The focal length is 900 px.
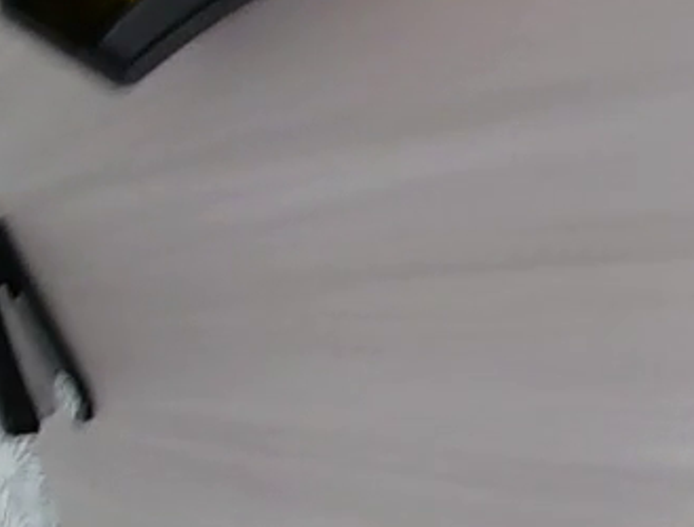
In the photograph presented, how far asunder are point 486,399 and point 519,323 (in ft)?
0.111

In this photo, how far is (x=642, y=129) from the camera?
0.231 meters

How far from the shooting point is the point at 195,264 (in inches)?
16.07

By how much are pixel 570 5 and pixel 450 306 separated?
0.110 m

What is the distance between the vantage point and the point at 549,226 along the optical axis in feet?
0.857

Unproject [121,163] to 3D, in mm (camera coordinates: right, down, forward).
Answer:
(-115, -51, 437)

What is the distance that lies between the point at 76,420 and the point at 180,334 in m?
0.159

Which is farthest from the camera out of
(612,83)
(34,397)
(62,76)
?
(34,397)

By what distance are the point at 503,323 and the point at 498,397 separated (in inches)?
1.07

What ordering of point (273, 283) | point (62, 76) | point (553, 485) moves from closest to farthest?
point (553, 485) < point (273, 283) < point (62, 76)

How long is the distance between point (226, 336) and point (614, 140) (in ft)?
0.721

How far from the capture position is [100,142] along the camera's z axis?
0.450 m

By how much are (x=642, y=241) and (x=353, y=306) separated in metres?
0.126

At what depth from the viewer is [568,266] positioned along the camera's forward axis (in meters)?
0.259

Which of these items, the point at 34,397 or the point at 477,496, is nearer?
the point at 477,496

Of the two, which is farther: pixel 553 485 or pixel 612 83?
pixel 553 485

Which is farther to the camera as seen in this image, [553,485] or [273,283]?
[273,283]

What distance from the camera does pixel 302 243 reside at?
0.347 m

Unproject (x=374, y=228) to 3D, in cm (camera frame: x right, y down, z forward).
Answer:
(0.9, -1.2, 31.6)

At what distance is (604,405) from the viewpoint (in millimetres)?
263

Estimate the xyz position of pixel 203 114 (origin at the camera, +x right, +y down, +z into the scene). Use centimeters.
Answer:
(-6.3, -6.3, 37.5)

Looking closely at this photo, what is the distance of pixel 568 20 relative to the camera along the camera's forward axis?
0.239 m

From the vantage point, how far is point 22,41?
0.499 metres
